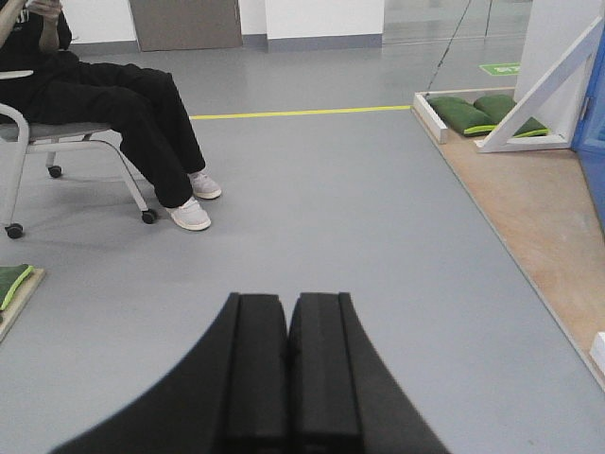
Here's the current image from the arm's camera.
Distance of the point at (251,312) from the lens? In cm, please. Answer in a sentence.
The range from the camera to the point at (251,312) is 12.5 centimetres.
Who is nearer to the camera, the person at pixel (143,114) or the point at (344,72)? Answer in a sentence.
In the depth comparison of the person at pixel (143,114) and the point at (344,72), the closer one is the person at pixel (143,114).
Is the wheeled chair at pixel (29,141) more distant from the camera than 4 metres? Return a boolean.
false
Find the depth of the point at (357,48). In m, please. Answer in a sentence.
The camera sees the point at (357,48) at a depth of 3.955 metres.
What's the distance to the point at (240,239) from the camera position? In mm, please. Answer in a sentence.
The point at (240,239) is at a depth of 1702 millimetres.
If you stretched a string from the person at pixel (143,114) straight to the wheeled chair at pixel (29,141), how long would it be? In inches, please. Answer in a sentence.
The estimated distance from the wheeled chair at pixel (29,141) to the person at pixel (143,114) is 15.9 inches.
